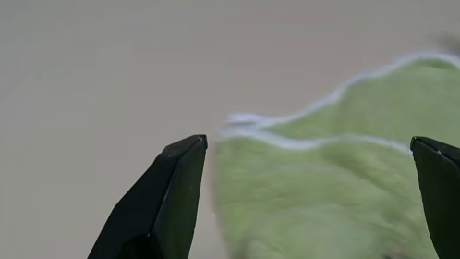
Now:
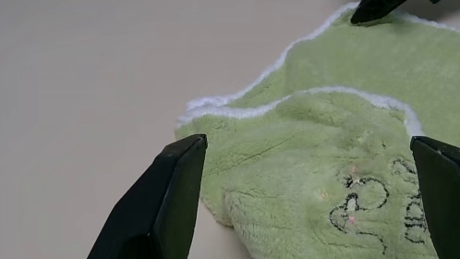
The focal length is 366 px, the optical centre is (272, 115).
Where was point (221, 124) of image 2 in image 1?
[259, 150]
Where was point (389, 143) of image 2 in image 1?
hidden
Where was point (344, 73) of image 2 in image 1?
[402, 127]
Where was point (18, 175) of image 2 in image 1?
[48, 146]
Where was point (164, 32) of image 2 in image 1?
[225, 34]
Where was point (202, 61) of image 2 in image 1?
[256, 74]
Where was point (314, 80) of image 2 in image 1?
[368, 127]
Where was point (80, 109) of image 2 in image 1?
[124, 93]
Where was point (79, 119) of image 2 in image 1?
[121, 104]
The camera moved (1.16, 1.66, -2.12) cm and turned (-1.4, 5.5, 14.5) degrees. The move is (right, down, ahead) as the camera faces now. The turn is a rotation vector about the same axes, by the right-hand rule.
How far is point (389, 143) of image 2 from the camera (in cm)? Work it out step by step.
In image 1: hidden, so can't triangulate
Depth ~ 18.9 cm
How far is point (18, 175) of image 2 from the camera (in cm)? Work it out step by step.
In image 1: (48, 146)
Lens distortion: small
Without the rotation = (48, 146) rotated by (1.4, -5.5, -14.5) degrees = (13, 202)
Shift in y = 202 - 175 = 27 px
Pixels from centre = 202 - 115 = 87 px
Depth = (focal length * move down - pixels from centre * move ahead) / shift = (366 * 1.66 - 87 * (-2.12)) / 27 = (607.56 - (-184.44)) / 27 = 792 / 27 = 29.3 cm
